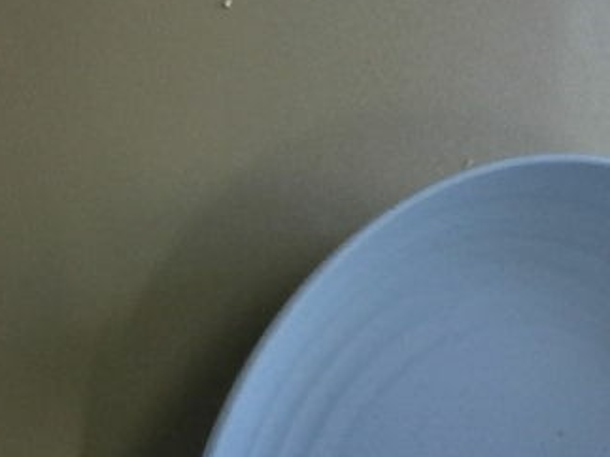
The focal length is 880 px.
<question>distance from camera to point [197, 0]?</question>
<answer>227 mm or so.</answer>
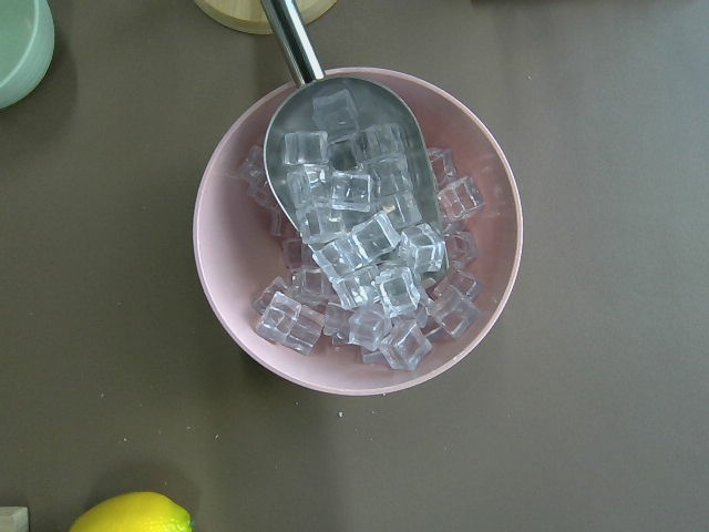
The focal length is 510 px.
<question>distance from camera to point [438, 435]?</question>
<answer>397 mm or so.</answer>
